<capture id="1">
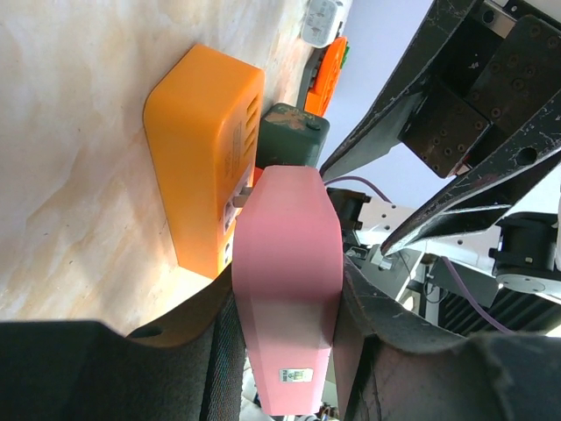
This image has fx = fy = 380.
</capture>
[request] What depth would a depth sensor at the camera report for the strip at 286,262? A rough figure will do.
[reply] 0.10 meters
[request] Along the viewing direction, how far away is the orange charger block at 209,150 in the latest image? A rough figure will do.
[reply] 0.15 meters
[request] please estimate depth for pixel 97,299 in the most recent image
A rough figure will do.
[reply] 0.17 meters
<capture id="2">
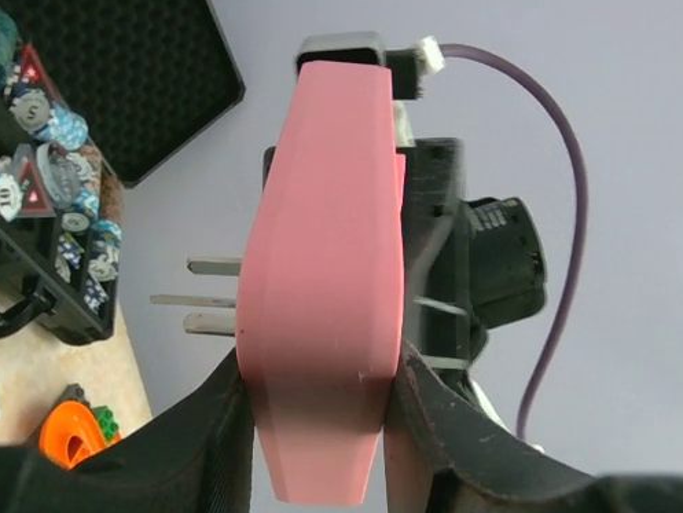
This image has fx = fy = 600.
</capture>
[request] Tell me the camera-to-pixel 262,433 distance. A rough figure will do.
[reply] 0.13 meters
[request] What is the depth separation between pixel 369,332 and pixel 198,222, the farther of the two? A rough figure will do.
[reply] 0.70 meters
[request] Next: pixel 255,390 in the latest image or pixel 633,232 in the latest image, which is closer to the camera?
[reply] Pixel 255,390 in the latest image
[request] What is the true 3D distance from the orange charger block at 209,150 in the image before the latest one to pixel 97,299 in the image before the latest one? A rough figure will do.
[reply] 0.08 meters
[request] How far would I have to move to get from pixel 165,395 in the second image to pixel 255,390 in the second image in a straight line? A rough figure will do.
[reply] 0.78 meters
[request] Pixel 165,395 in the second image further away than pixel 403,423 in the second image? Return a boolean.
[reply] True
